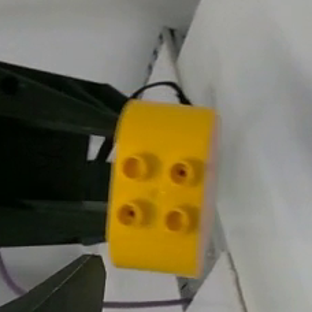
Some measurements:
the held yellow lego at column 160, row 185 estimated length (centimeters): 5.6
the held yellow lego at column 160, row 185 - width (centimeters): 3.5
